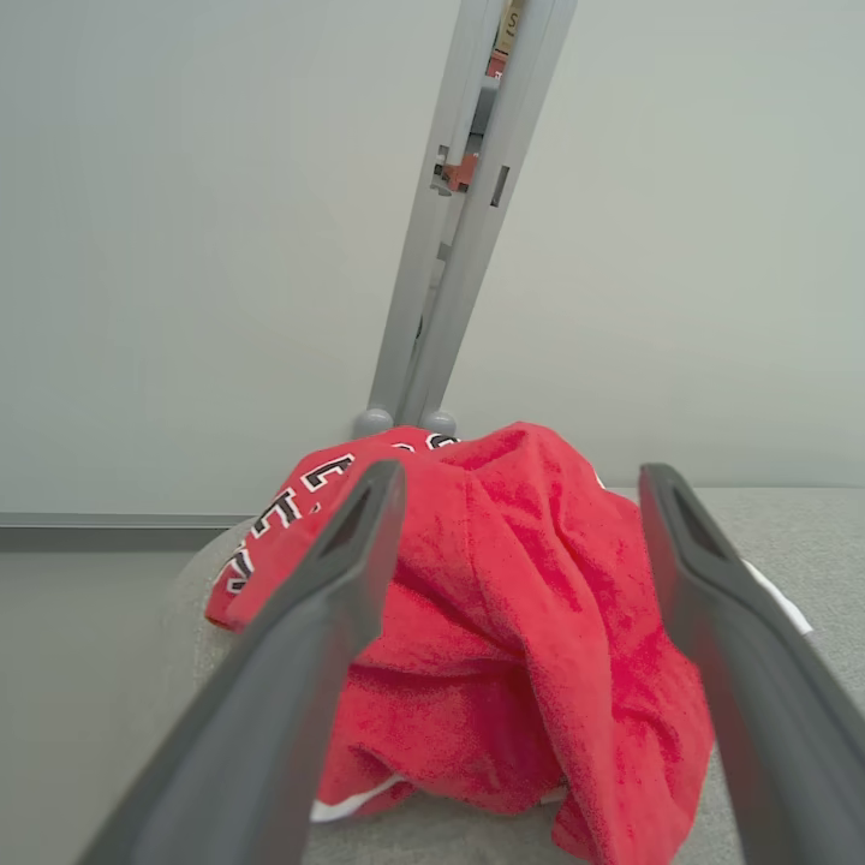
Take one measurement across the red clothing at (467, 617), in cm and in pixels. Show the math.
True size: about 12.3 cm
Edge pixels: (440, 794), (497, 431)
Size in pixels = sqrt((497 - 440)^2 + (794 - 431)^2) = 367 px
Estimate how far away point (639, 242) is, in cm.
58.7
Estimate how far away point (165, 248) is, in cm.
46.0
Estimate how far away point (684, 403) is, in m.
0.756
